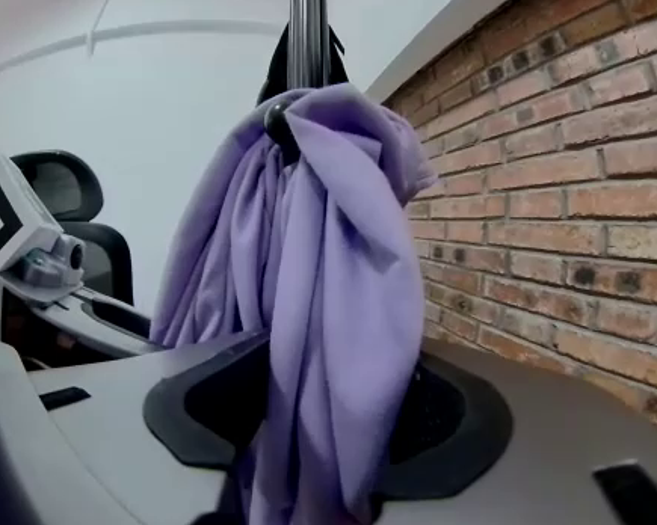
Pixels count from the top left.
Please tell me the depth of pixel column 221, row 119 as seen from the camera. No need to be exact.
92 centimeters
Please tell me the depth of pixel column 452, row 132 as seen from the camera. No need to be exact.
49 centimeters
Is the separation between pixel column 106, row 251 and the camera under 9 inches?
no
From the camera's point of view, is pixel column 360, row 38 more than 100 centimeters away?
no
